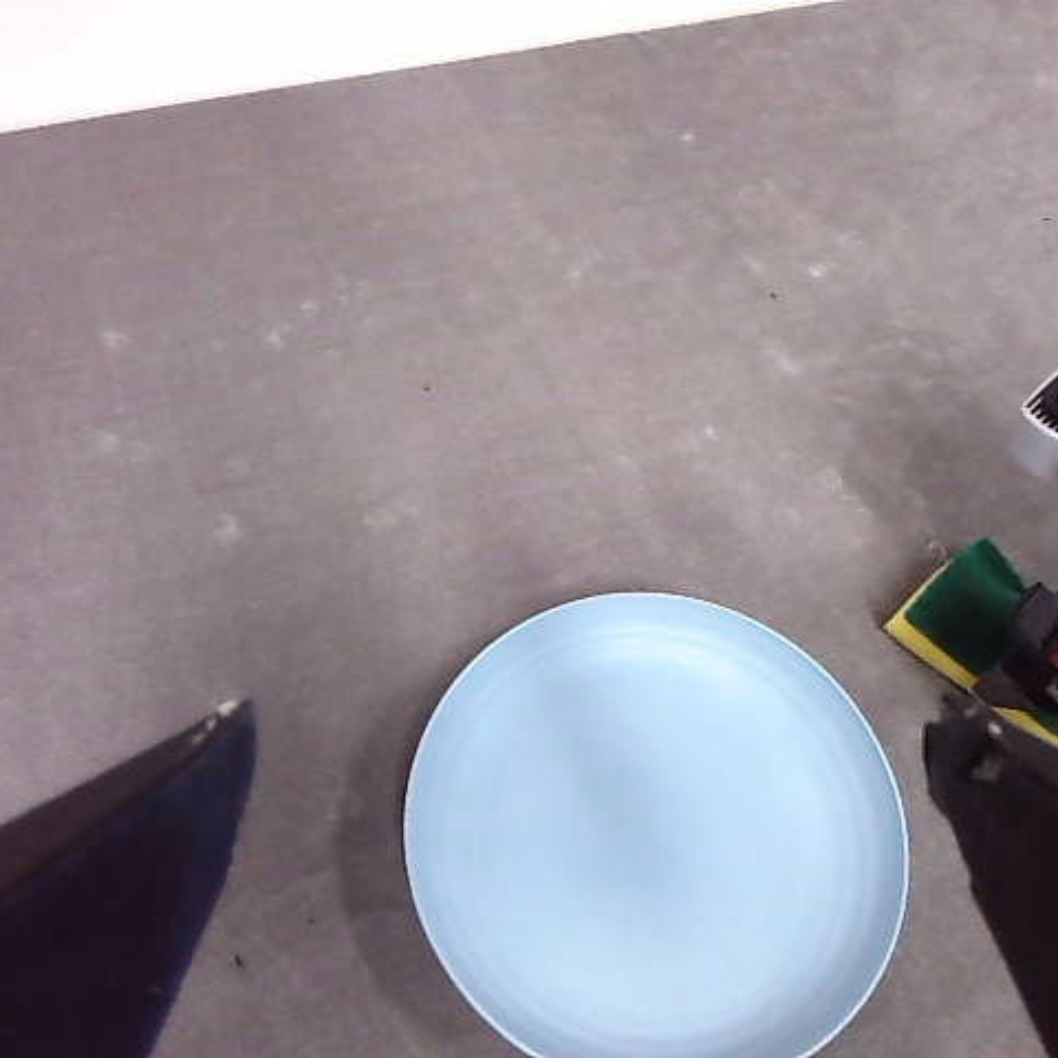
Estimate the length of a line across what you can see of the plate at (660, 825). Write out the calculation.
Actual span ~ 20.5 cm
Edge pixels: (404, 825), (907, 825)
Span in pixels = 907 - 404 = 503 px
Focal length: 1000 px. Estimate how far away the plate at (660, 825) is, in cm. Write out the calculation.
Distance = focal length * actual span / span in pixels = 1000 * 20.5 / 503 = 40.8 cm
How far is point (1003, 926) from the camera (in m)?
0.115
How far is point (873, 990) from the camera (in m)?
0.400
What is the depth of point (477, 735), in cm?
43.0
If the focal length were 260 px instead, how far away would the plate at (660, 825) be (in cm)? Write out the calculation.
Distance = focal length * actual span / span in pixels = 260 * 20.5 / 503 = 10.6 cm
